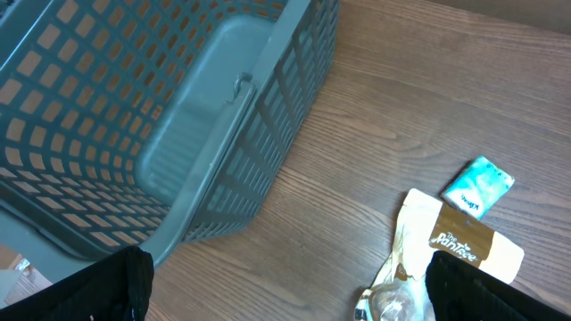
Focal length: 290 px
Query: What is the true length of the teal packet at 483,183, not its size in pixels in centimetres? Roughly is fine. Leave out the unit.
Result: 7
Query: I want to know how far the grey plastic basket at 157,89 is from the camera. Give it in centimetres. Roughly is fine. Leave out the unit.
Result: 47
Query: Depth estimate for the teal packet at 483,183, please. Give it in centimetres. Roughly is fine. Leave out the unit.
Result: 38
